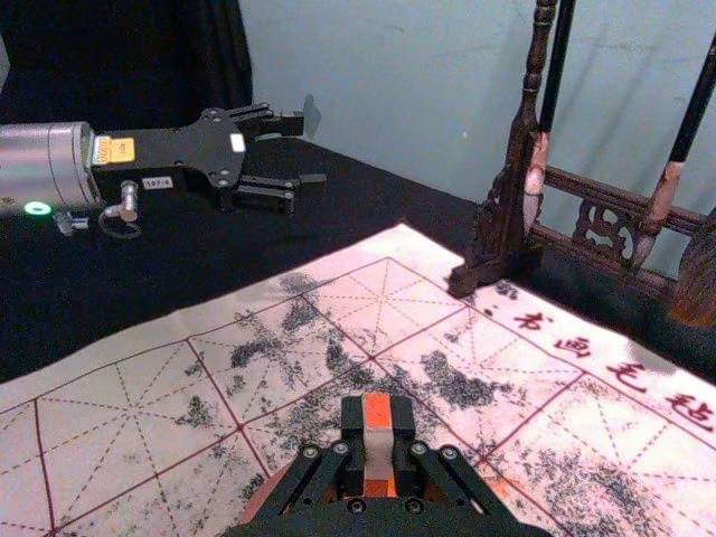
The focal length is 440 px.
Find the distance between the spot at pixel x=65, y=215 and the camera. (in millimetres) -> 310 mm
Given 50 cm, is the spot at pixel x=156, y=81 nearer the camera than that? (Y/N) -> N
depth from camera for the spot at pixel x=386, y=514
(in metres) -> 0.10 m
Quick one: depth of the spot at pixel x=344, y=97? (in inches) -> 26 in
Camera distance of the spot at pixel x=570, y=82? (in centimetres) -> 39 cm
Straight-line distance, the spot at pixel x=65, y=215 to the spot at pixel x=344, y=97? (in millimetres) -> 449 mm
